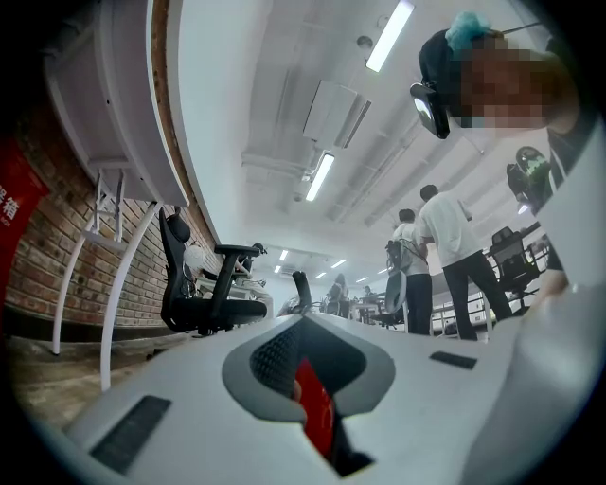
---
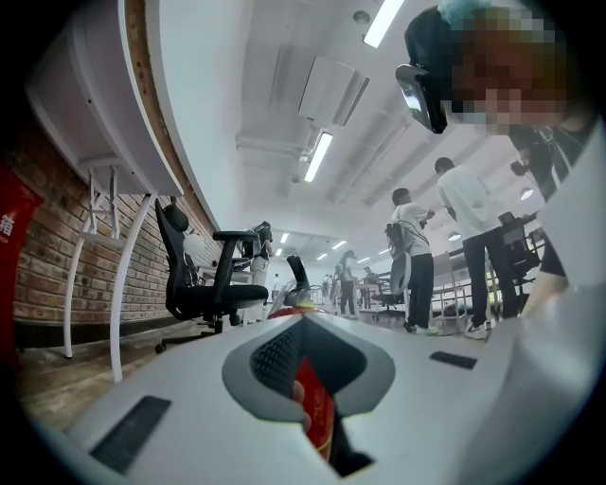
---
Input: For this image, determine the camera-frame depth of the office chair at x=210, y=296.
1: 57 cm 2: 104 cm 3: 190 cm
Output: 1
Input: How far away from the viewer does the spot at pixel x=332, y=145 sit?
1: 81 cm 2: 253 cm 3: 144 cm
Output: 2
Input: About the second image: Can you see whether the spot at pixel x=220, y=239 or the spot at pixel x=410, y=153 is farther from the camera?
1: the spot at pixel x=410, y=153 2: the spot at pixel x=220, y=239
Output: 1
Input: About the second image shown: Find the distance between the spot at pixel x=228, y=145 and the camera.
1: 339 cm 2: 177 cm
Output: 2
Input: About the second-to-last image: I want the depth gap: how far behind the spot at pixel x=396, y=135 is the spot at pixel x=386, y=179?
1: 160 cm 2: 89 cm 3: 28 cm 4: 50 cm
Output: 2
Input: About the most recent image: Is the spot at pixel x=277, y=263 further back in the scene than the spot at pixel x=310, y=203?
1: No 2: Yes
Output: 2
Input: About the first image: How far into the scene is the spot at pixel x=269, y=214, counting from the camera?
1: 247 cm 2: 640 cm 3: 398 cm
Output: 3
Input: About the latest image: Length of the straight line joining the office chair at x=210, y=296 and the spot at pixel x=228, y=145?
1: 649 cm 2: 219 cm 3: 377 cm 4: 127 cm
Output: 2
